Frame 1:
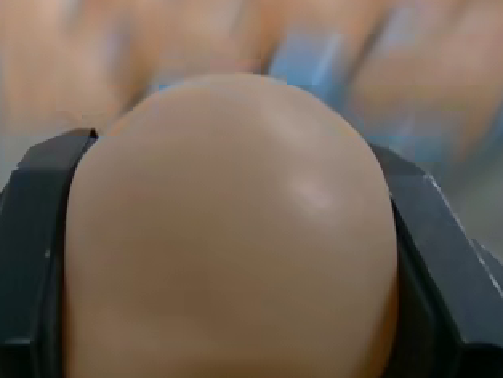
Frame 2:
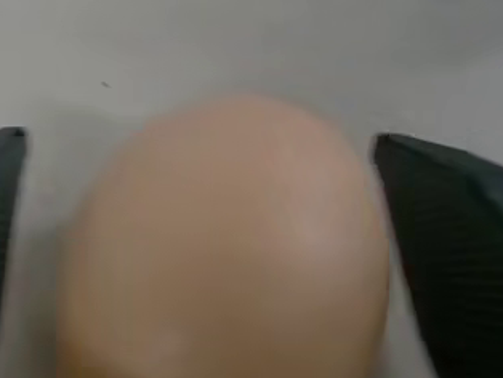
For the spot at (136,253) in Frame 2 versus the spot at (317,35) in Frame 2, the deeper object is the spot at (317,35) in Frame 2.
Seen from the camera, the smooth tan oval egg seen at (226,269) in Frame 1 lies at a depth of 6.3 centimetres.
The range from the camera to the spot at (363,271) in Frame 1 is 6.7 centimetres.
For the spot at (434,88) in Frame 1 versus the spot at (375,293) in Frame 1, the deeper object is the spot at (434,88) in Frame 1.
